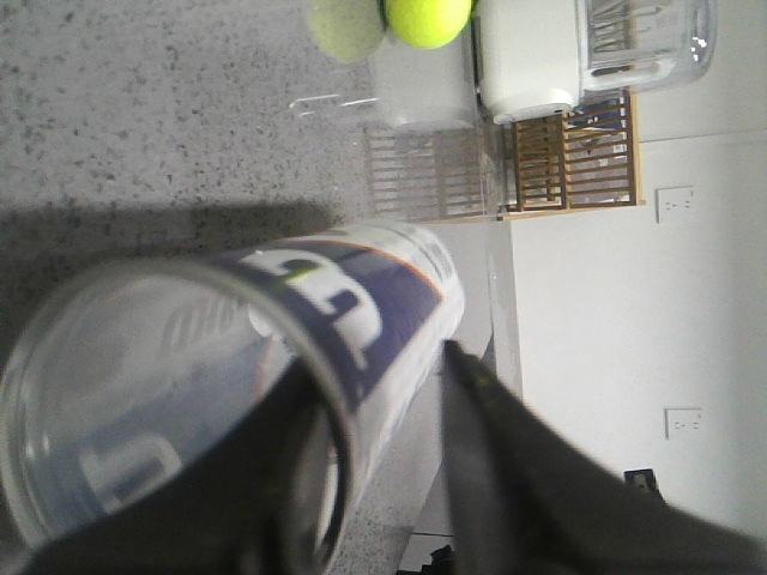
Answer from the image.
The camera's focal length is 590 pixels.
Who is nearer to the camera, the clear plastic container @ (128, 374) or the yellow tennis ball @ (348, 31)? the clear plastic container
